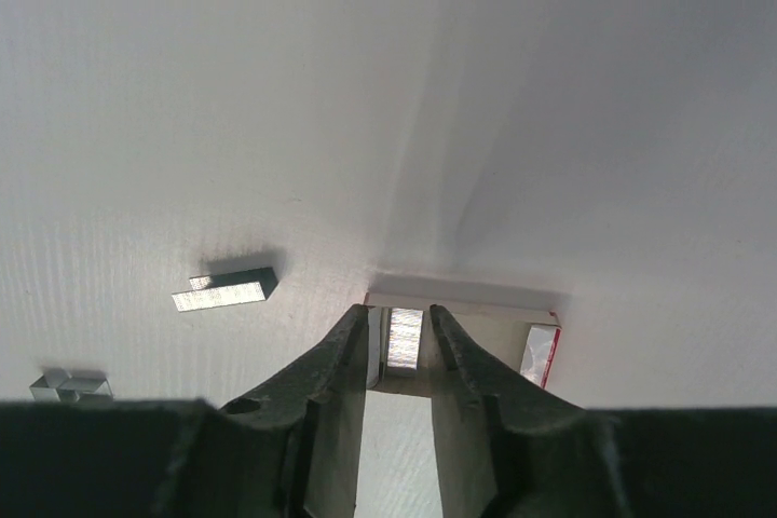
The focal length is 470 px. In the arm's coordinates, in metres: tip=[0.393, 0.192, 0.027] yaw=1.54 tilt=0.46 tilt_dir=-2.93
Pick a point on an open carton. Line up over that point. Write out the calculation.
Open carton: pixel (496, 324)
Spot straight below the gripper: (402, 286)
Gap right in the picture ≈ 0.033 m
Gap up in the picture ≈ -0.011 m
Picture right, in the arm's axes = (cos(yaw), sin(yaw)) = (cos(1.54), sin(1.54)) = (0.031, 1.000)
Picture up, in the arm's axes = (-sin(yaw), cos(yaw)) = (-1.000, 0.031)
Move = gap right · picture right + gap up · picture up = 0.033 · (0.031, 1.000) + (-0.011) · (-1.000, 0.031) = (0.012, 0.033) m
New position = tip + move = (0.393, 0.192) + (0.012, 0.033) = (0.405, 0.225) m
Length of the move = √(0.012² + 0.033²) = 0.035 m
Lined up before the move (within 0.02 m)? 0.035 ≥ 0.02, so no
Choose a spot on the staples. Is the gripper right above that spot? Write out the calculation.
Staples: pixel (223, 290)
Spot straight below the gripper: (402, 286)
Gap right in the picture ≈ -0.062 m
Gap up in the picture ≈ -0.001 m
Picture right, in the arm's axes = (cos(yaw), sin(yaw)) = (cos(1.54), sin(1.54)) = (0.031, 1.000)
Picture up, in the arm's axes = (-sin(yaw), cos(yaw)) = (-1.000, 0.031)
Move = gap right · picture right + gap up · picture up = -0.062 · (0.031, 1.000) + (-0.001) · (-1.000, 0.031) = (-0.001, -0.062) m
New position = tip + move = (0.393, 0.192) + (-0.001, -0.062) = (0.392, 0.130) m
Length of the move = √((-0.001)² + (-0.062)²) = 0.062 m
Lined up (within 0.02 m)? 0.062 ≥ 0.02, so no
